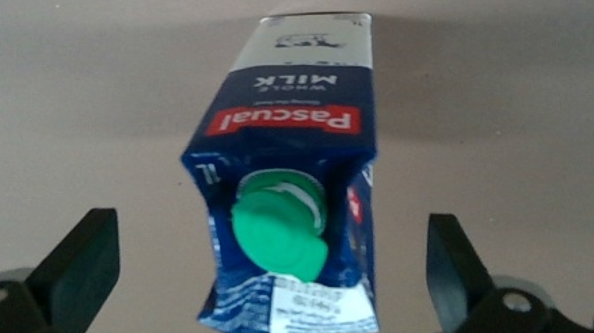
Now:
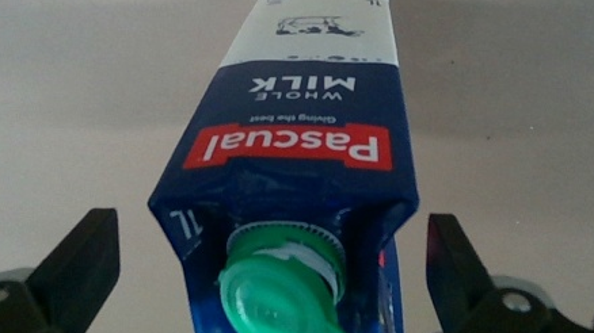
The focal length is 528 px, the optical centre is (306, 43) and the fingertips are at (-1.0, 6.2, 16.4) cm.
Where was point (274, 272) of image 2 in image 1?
[273, 201]
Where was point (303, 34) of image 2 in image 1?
[296, 46]
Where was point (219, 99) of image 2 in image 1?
[230, 91]
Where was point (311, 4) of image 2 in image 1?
[304, 25]
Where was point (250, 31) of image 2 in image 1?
[254, 46]
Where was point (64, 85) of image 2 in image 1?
[86, 99]
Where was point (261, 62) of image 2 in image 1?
[262, 67]
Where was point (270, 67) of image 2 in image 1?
[270, 69]
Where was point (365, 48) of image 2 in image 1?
[346, 55]
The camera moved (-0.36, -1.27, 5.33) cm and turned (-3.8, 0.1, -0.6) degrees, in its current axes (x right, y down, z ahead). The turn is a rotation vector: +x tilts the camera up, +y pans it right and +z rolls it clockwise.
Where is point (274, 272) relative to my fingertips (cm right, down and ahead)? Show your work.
In image 1: (273, 201)
Lens distortion: small
Corrected for the turn = (273, 201) rotated by (3.8, -0.1, 0.6) degrees = (271, 163)
Shift in y = 163 - 272 = -109 px
Pixels from centre = 163 - 43 = 120 px
Depth = (focal length × move down - pixels from centre × move ahead) / shift = (528 × (-1.27) - 120 × 5.33) / (-109) = (-670.56 - 639.6) / (-109) = -1310.16 / (-109) = 12.0 cm
Right of the camera = (x - centre x) × depth / focal length = (274 - 306) × 12.0 / 528 = -0.7 cm
Down from the camera = (y - centre y) × depth / focal length = (272 - 43) × 12.0 / 528 = 5.2 cm
Offset = (right, down, depth) - fingertips = (-0.7, 5.2, 12.0) - (-1.0, 6.2, 16.4) = (0.3, -1.0, -4.4) cm
Between the fingers? maybe
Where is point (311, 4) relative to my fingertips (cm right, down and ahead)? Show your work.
In image 1: (304, 25)
Lens distortion: small, but the point shifts too little to triangulate reliably
Depth ≈ 27.5 cm
Right of the camera = (x - centre x) × depth / focal length = (311 - 306) × 27.5 / 528 = 0.3 cm
Down from the camera = (y - centre y) × depth / focal length = (4 - 43) × 27.5 / 528 = -2.0 cm
Offset = (right, down, depth) - fingertips = (0.3, -2.0, 27.5) - (-1.0, 6.2, 16.4) = (1.3, -8.2, 11.1) cm
Between the fingers? no
